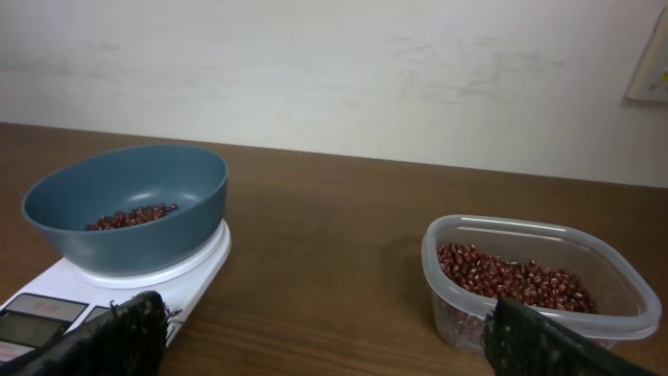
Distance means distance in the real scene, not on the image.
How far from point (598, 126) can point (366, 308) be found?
49.6cm

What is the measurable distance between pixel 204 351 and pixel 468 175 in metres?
0.483

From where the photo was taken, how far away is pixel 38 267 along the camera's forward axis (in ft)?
1.169

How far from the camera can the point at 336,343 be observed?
0.288 m

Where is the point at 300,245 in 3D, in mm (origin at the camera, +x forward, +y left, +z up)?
(401, 37, -69)

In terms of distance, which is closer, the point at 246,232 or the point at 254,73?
the point at 246,232

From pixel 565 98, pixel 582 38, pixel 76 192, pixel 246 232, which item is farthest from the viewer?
pixel 565 98

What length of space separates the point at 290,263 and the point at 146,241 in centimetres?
15.4

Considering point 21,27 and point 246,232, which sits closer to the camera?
point 246,232

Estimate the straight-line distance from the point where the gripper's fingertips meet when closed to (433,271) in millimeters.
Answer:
188

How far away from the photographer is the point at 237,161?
0.607m

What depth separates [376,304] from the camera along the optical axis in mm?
326

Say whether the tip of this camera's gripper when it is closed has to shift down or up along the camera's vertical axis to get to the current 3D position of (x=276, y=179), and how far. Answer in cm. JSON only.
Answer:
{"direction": "up", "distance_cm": 4.8}

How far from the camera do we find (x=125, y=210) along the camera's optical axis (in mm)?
379

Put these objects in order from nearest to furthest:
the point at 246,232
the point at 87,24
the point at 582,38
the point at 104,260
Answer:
1. the point at 104,260
2. the point at 246,232
3. the point at 582,38
4. the point at 87,24

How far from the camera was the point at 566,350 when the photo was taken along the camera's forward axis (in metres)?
0.066

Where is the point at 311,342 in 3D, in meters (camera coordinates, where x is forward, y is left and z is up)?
(0.287, 0.017, -0.131)

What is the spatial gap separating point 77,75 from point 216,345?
0.667m

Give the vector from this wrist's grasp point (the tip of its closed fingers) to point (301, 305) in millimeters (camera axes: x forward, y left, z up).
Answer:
(227, 28, -78)

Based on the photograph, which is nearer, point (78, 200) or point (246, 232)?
point (78, 200)

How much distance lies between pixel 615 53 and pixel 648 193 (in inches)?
9.25

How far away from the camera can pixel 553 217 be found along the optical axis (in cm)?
47.3

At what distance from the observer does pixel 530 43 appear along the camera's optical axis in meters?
0.501

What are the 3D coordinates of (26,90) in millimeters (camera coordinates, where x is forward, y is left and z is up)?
(707, 642, 204)

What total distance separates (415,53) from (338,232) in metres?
0.317

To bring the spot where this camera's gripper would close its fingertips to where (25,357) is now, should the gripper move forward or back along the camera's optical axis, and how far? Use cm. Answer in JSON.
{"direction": "back", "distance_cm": 3.5}

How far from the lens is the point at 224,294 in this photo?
33.2 cm
